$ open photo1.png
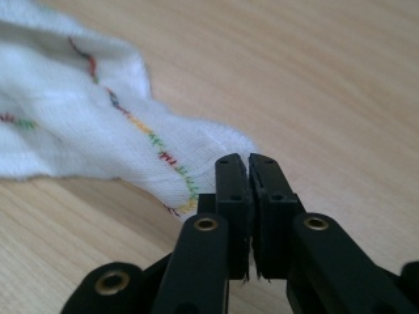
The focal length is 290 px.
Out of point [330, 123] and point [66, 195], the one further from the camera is point [330, 123].
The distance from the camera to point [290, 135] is 16cm.
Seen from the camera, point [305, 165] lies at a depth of 15cm.
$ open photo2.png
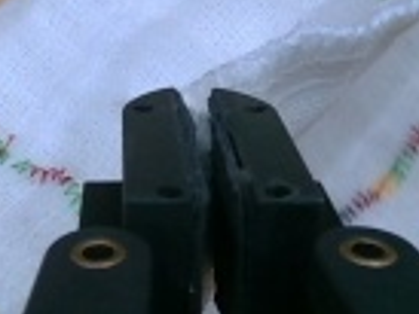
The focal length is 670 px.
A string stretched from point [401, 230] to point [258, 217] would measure 12cm.
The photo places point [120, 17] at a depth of 20cm.
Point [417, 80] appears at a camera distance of 21cm.
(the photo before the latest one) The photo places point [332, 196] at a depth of 14cm.
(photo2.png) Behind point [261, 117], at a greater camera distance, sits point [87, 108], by 8cm.
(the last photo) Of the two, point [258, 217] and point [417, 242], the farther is point [417, 242].
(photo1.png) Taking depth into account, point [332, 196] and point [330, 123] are 5cm apart.
